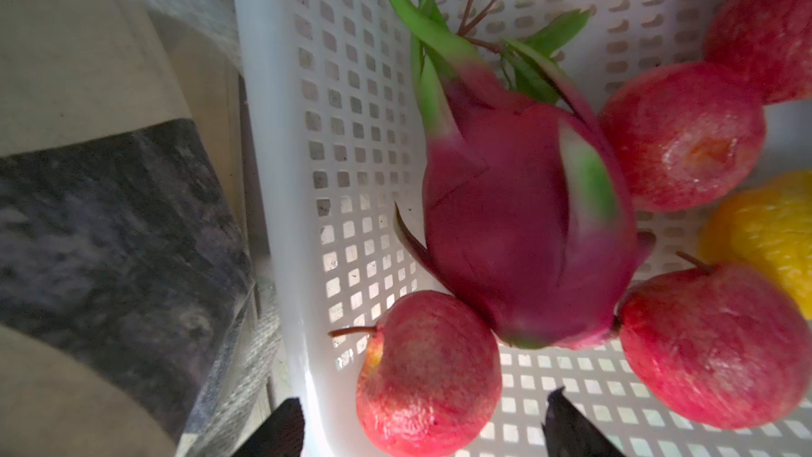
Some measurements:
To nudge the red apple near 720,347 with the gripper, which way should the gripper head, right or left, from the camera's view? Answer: right
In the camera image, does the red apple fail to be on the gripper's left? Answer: yes
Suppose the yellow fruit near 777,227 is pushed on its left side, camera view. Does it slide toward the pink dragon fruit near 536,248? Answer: no
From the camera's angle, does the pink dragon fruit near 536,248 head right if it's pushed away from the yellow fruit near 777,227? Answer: no
